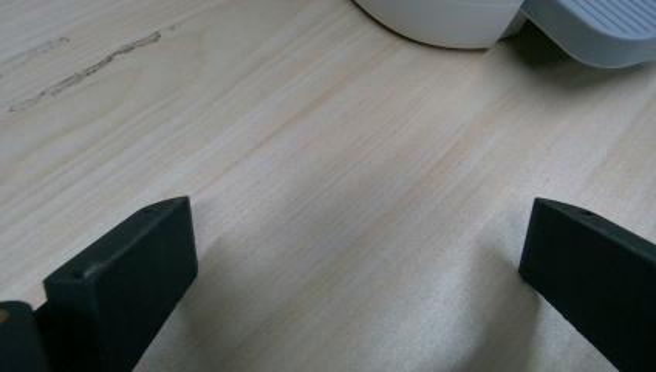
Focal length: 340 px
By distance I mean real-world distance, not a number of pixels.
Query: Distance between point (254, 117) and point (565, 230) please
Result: 98mm
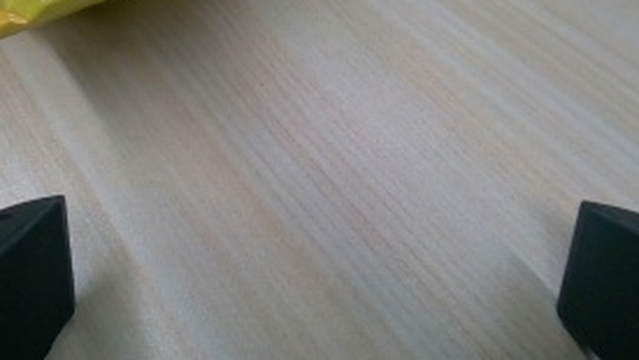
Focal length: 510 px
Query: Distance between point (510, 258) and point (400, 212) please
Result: 23mm
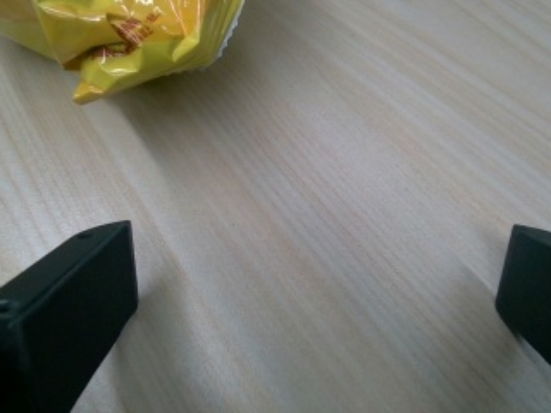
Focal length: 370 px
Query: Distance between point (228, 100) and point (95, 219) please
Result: 57mm
